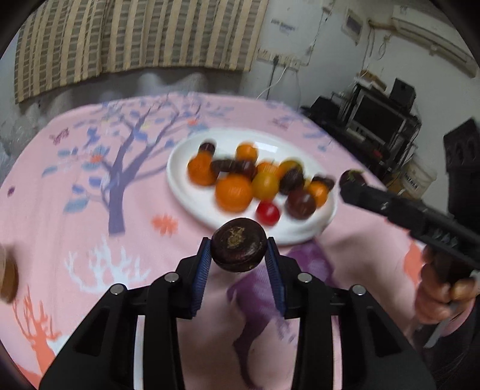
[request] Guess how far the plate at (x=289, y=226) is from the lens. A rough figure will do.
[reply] Roughly 22cm.
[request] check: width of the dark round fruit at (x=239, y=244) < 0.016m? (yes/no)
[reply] no
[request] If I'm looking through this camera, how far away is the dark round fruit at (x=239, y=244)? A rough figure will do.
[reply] Approximately 10cm.
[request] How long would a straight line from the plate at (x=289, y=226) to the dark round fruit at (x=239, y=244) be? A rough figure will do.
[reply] About 14cm apart.
